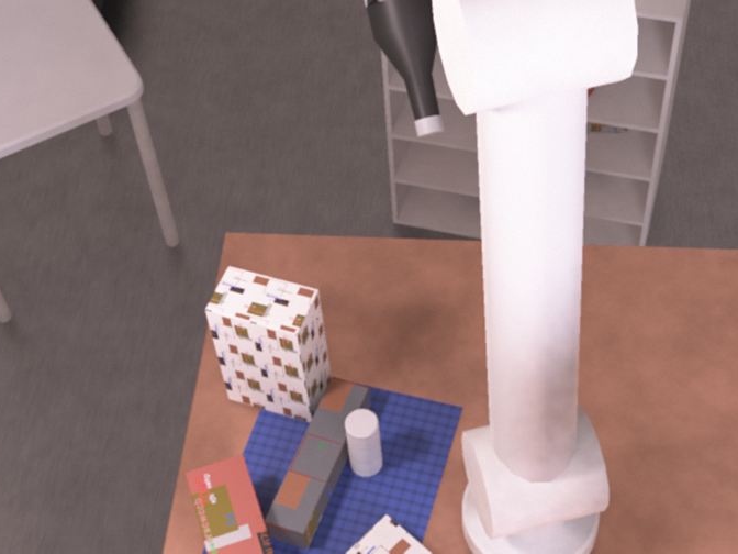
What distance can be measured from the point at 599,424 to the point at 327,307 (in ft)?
1.157

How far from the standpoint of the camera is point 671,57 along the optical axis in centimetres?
225.5

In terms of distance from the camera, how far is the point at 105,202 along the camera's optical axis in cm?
291.1

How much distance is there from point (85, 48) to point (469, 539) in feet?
4.934

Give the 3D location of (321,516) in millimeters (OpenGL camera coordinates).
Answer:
(-51, -256, -1423)

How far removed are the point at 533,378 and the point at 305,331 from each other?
31.0cm

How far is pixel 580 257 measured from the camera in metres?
1.090

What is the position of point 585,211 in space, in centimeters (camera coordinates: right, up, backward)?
(43.0, 13.0, -263.2)

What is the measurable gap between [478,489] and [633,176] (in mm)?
1320

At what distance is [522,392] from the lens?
1.178m

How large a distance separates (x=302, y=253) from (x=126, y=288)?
119.1cm

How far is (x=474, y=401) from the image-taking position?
4.940ft

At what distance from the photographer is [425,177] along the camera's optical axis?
2.712 meters

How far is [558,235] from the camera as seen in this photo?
3.427 ft

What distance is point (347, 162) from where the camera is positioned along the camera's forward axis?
9.652 ft

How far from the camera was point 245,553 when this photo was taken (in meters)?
1.328

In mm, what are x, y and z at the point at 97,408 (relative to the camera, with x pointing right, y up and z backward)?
(-530, -256, -2588)

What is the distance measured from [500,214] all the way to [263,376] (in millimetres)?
494
